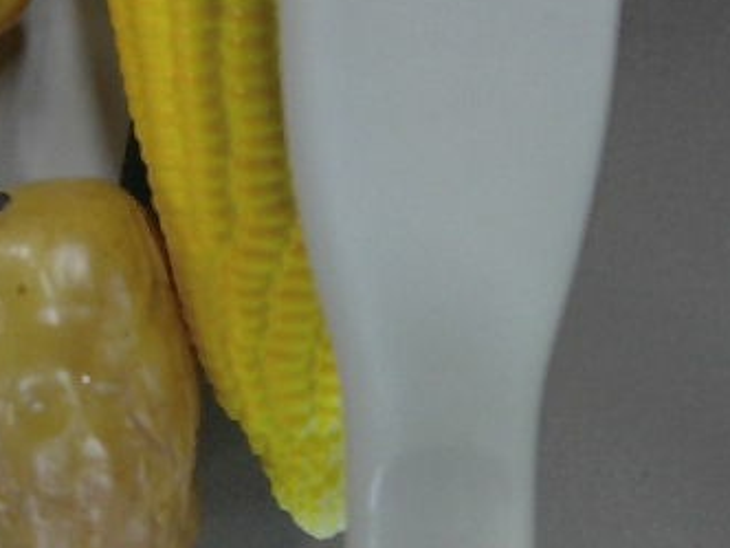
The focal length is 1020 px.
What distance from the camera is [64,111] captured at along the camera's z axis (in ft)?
0.655

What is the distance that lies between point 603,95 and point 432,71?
0.016 meters

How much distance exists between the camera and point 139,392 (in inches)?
6.49

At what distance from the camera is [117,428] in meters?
0.164

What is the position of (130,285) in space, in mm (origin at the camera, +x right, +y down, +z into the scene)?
(-38, 2, 163)

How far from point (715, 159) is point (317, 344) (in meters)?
0.093

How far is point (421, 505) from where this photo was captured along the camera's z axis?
0.106 meters

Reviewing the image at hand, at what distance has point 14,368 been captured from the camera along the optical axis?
0.160 meters

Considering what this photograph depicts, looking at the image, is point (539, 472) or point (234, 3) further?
point (539, 472)

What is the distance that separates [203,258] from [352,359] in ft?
0.162

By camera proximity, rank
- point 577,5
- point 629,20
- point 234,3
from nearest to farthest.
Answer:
point 577,5 < point 234,3 < point 629,20

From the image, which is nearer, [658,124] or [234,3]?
[234,3]

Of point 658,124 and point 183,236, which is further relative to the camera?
point 658,124

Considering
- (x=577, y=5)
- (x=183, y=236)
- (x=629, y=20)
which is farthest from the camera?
(x=629, y=20)

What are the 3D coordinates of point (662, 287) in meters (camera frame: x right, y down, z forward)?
(0.058, 0.002, 0.202)

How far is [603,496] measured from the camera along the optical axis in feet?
0.714

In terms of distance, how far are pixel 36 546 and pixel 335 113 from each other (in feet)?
0.351

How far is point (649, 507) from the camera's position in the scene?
217 millimetres

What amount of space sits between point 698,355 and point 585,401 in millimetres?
24

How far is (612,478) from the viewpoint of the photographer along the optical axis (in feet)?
0.709

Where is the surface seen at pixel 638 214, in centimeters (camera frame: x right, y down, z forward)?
(5.3, -1.2, 19.7)

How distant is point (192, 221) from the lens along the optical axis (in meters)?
0.143
